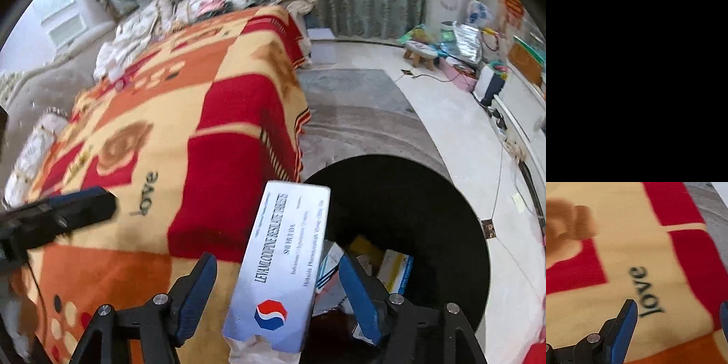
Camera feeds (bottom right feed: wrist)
**Question:** The point at (695, 307) vs the patterned blanket at (569, 192): is the first one nearer the camera?
**Answer:** Yes

**Question:** If you measured straight from the point at (634, 192) to the patterned blanket at (569, 192) with a ruler, what would you get? Report lengths in centimeters. A rough figure will do.
**Answer:** 9

**Question:** What's the extra depth of the point at (634, 192) beyond the point at (637, 276)? Report lengths in centimeters. A rough figure will do.
**Answer:** 5

**Question:** Less than 6.6 centimeters between the lens and the point at (633, 345)?
**Answer:** No

**Question:** I want to know how far the point at (638, 344) is from the camera. Report lengths in centimeters. A rough figure will do.
**Answer:** 16

